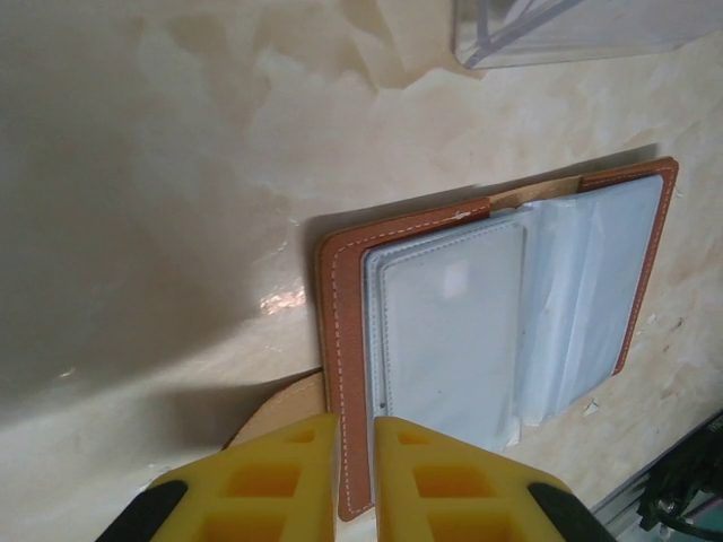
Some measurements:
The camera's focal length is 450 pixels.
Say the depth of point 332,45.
About 4 in
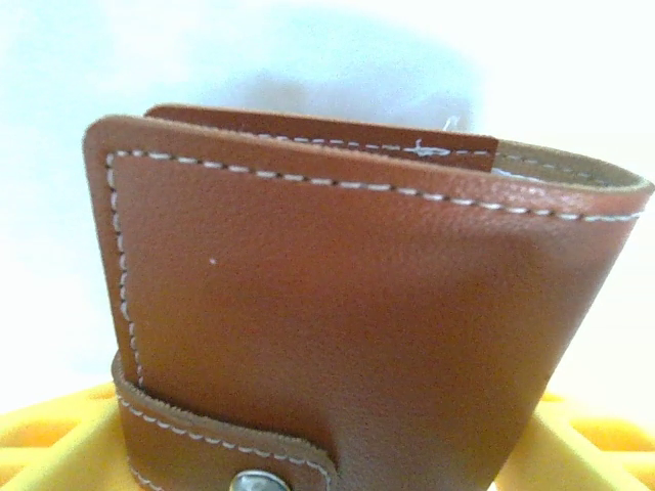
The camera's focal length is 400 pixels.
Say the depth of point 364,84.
About 3 in
